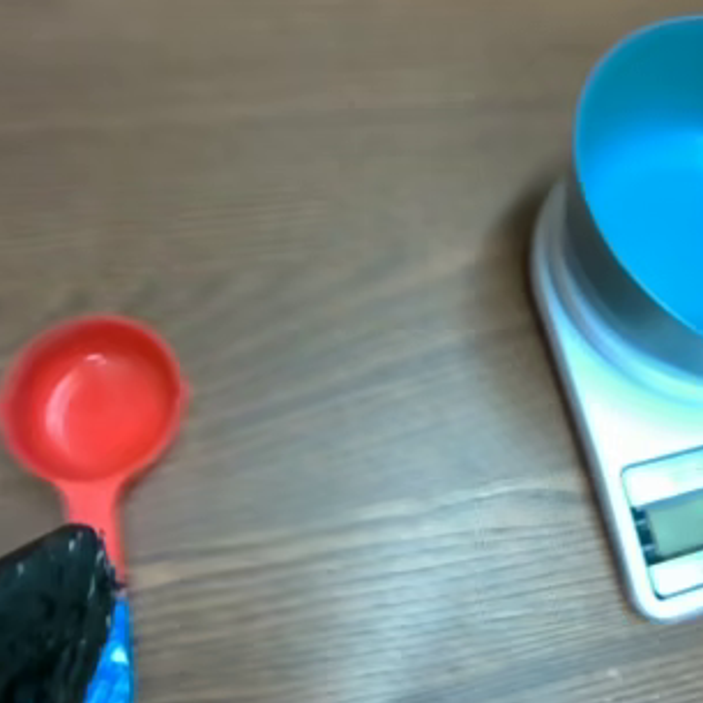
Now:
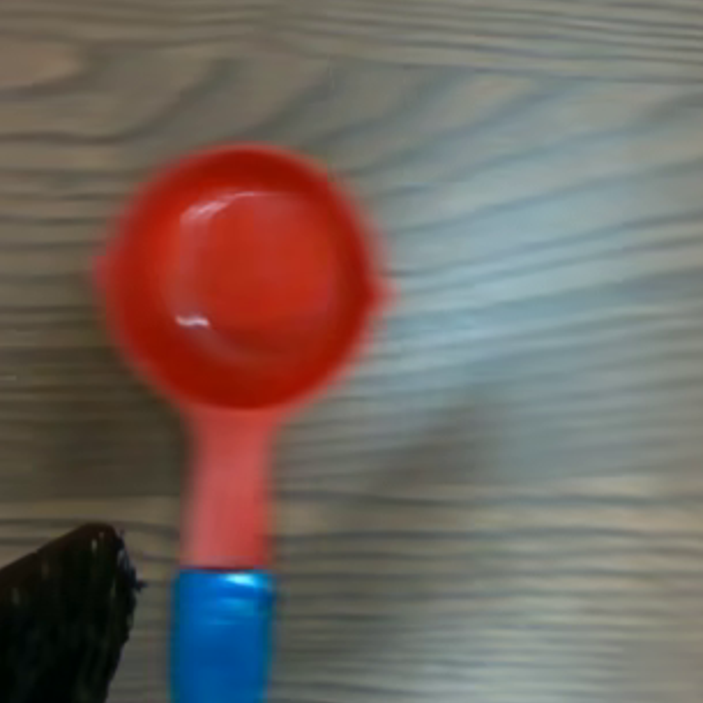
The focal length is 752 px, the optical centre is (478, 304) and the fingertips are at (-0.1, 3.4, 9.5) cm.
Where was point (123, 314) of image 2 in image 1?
[13, 436]
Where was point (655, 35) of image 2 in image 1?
[355, 229]
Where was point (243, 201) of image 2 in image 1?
[94, 360]
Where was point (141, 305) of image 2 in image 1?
[26, 429]
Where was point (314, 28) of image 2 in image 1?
[134, 263]
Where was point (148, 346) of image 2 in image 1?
[31, 453]
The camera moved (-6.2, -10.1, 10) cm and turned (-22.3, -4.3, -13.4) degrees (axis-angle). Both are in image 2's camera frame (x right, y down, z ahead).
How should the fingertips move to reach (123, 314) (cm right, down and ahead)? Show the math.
In image 1: (13, 436)
Lens distortion: small
With the camera's turn undone = (13, 436) rotated by (22.3, 4.3, 13.4) degrees = (90, 37)
Disparity in y = 37 − 314 = -277 px
Pixels from centre = 37 − 304 = -267 px
Depth = (focal length × move down − pixels from centre × move ahead) / disparity = (752 × (-10.1) − (-267) × 10) / (-277) = (-7595.2 − (-2670)) / (-277) = -4925.2 / (-277) = 17.8 cm
Right of the camera = (x − centre x) × depth / focal length = (123 − 478) × 17.8 / 752 = -8.4 cm
Down from the camera = (y − centre y) × depth / focal length = (314 − 304) × 17.8 / 752 = 0.2 cm
Offset = (right, down, depth) − fingertips = (-8.4, 0.2, 17.8) − (-0.1, 3.4, 9.5) = (-8.3, -3.2, 8.3) cm
Between the fingers? no
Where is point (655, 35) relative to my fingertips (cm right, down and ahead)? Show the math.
In image 1: (355, 229)
Lens distortion: small
With the camera's turn undone = (355, 229) rotated by (22.3, 4.3, 13.4) degrees = (461, -115)
Disparity in x = 461 − 655 = -194 px
Pixels from centre = 461 − 478 = -17 px
Depth = (focal length × move right − pixels from centre × move ahead) / disparity = (752 × (-6.2) − (-17) × 10) / (-194) = (-4662.4 − (-170)) / (-194) = -4492.4 / (-194) = 23.2 cm
Right of the camera = (x − centre x) × depth / focal length = (655 − 478) × 23.2 / 752 = 5.5 cm
Down from the camera = (y − centre y) × depth / focal length = (35 − 304) × 23.2 / 752 = -8.3 cm
Offset = (right, down, depth) − fingertips = (5.5, -8.3, 23.2) − (-0.1, 3.4, 9.5) = (5.6, -11.7, 13.7) cm
Between the fingers? no
